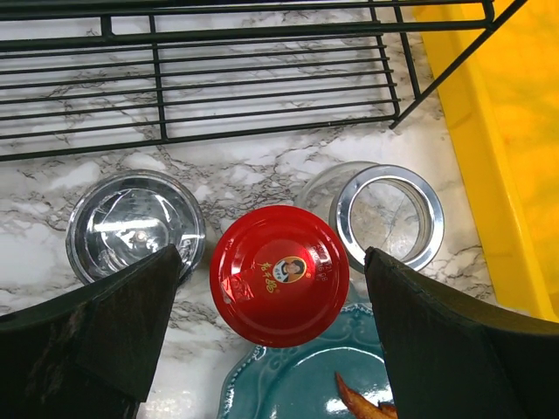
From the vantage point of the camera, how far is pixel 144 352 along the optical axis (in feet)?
0.379

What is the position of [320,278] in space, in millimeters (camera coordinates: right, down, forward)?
(18, 30, 159)

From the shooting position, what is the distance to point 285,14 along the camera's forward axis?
0.335 metres

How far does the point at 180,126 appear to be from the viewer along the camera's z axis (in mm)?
302

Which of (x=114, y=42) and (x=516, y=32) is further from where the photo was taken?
(x=516, y=32)

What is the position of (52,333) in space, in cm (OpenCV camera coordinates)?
(-4.8, 2.5, 7.1)

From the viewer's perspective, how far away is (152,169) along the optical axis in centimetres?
29.3

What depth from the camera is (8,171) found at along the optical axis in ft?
0.909

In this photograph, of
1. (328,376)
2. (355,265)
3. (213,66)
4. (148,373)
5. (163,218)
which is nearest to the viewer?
(148,373)

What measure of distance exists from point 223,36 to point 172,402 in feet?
0.857

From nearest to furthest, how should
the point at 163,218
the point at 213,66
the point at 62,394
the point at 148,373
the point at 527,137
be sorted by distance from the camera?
the point at 62,394
the point at 148,373
the point at 163,218
the point at 213,66
the point at 527,137

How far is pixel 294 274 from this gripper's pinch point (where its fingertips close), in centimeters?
1.8

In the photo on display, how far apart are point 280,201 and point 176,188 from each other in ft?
0.486

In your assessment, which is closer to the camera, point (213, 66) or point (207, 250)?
point (207, 250)

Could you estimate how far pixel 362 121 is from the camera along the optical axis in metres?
0.313

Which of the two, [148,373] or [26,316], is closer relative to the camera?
[26,316]

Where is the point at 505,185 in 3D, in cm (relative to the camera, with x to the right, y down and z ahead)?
(17.5, -2.2, 26.5)

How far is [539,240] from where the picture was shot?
12.88 inches

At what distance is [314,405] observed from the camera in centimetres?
26.9

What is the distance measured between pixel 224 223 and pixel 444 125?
0.235 meters

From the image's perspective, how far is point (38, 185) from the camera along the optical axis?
0.914ft

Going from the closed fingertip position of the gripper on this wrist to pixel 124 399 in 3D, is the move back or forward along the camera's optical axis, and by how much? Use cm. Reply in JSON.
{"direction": "back", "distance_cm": 4.7}

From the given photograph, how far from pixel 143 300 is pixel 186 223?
5.2 centimetres

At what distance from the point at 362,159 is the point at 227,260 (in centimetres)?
20.6

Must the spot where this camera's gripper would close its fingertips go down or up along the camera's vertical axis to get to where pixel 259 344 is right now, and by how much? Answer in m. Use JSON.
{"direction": "down", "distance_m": 0.040}

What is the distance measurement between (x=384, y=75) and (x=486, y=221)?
16.7cm

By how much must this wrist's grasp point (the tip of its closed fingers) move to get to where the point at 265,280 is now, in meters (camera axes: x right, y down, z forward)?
(-0.001, 0.012, 0.007)
